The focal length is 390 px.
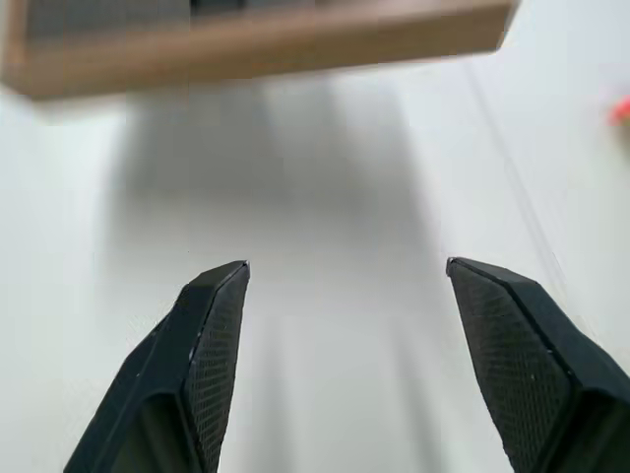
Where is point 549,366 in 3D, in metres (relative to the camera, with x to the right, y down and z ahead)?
(0.038, 0.021, 0.061)

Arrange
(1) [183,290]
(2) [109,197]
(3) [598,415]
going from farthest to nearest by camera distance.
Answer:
(2) [109,197]
(1) [183,290]
(3) [598,415]

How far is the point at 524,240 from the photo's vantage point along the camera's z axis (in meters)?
0.248

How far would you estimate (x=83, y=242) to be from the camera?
20.0 centimetres

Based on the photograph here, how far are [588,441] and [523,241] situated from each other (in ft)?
0.701

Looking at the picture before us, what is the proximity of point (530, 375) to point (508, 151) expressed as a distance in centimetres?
26.1

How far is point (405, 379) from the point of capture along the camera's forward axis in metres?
0.171

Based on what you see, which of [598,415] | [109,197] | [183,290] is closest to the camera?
[598,415]

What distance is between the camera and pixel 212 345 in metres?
0.071

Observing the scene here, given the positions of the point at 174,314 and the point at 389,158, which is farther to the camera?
the point at 389,158

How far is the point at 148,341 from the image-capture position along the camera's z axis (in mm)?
67

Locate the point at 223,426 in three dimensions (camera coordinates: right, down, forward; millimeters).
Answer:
(-17, 38, 77)

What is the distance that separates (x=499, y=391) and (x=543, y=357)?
0.059 ft

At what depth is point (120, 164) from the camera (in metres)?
0.220

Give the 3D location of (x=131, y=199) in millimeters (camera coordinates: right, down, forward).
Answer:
(-98, -20, 213)

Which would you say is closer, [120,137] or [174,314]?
[174,314]

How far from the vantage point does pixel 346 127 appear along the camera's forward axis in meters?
0.252

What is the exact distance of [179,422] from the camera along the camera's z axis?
2.36 inches

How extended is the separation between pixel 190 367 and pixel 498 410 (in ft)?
0.198

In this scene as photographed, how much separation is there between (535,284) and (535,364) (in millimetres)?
18

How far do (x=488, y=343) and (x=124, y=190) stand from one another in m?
0.199

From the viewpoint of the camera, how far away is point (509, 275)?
80 mm
